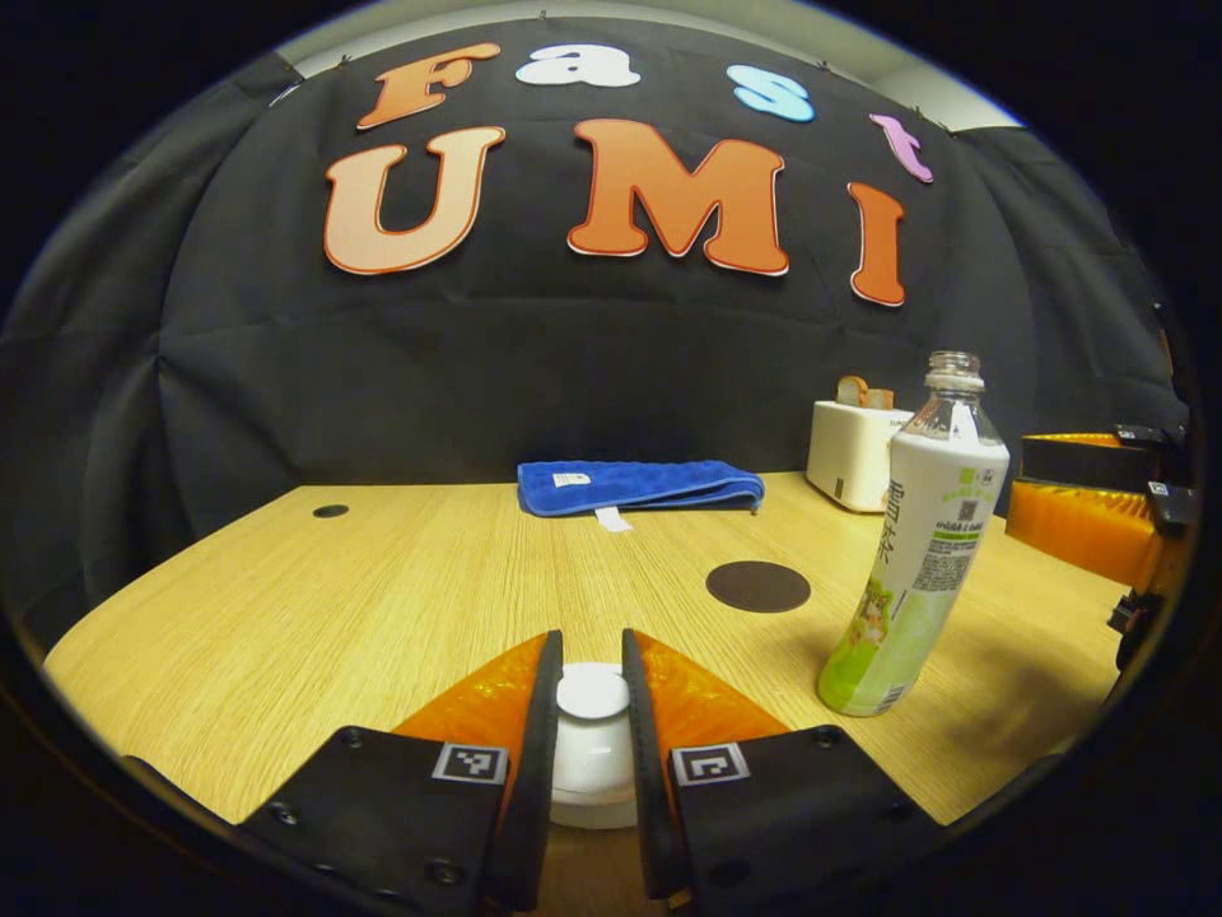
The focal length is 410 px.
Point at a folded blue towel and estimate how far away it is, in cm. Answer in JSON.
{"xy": [640, 485], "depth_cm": 53.7}
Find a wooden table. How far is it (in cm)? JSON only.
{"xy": [346, 599], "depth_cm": 27.8}
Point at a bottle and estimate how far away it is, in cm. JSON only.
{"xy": [926, 548], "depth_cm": 11.3}
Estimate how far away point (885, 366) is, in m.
0.514
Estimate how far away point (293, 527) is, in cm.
41.0
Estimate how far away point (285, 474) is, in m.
0.557
